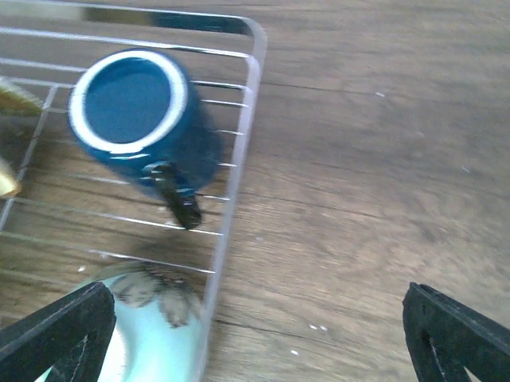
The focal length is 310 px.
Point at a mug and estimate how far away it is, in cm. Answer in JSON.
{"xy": [139, 117], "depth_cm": 18.8}
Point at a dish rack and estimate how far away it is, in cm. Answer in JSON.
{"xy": [208, 24], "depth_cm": 20.8}
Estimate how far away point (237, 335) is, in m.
0.252
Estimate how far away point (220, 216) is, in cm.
28.1
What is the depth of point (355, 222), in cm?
27.2
